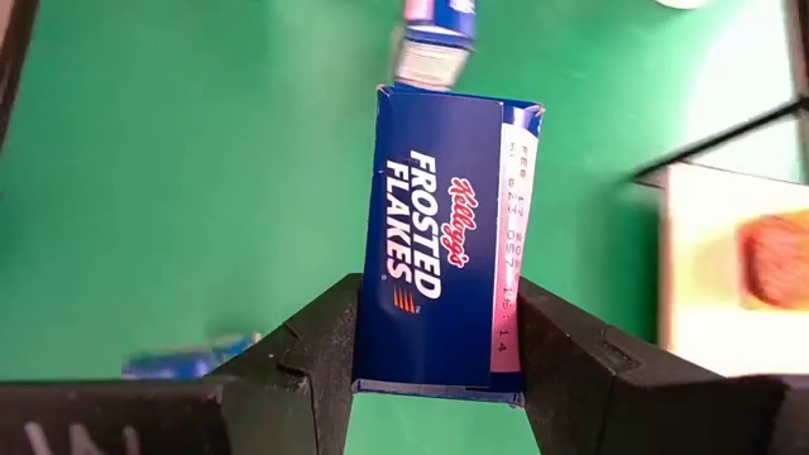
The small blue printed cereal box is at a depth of 3.4in.
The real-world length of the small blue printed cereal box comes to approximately 2.5in.
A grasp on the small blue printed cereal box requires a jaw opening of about 1.3in.
